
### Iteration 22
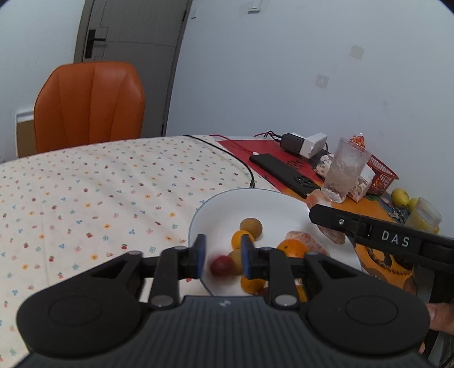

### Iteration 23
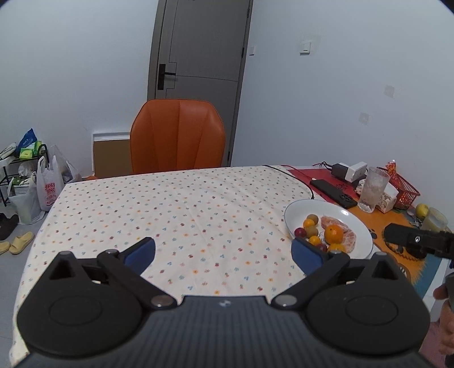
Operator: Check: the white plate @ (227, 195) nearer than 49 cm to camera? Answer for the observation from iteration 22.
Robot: yep
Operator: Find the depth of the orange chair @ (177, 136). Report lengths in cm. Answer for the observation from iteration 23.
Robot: 104

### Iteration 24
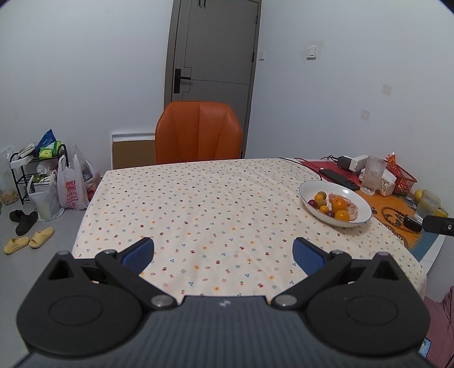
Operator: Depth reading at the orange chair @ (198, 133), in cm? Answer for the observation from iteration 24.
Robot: 116
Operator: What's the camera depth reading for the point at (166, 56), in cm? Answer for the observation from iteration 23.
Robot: 148
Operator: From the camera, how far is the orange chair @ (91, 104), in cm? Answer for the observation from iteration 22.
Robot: 69
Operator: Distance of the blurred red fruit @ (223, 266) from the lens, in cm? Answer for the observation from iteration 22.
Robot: 19
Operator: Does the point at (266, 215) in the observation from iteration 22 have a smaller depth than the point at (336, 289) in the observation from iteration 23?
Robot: nope
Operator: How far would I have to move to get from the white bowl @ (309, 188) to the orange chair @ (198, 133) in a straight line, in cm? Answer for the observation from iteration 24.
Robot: 79
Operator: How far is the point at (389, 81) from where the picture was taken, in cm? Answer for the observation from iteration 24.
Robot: 70
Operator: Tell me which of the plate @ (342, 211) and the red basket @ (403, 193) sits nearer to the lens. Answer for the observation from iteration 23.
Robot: plate
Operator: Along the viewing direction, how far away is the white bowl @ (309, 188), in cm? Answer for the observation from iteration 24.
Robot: 53
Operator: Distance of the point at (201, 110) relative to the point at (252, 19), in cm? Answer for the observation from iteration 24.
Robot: 142
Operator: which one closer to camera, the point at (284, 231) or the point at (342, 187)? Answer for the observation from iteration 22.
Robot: point at (284, 231)
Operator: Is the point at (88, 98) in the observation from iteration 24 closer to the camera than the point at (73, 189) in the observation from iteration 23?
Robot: nope
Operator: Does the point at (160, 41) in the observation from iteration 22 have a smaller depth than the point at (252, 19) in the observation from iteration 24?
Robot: yep
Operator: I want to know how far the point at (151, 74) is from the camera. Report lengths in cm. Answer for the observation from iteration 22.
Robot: 150
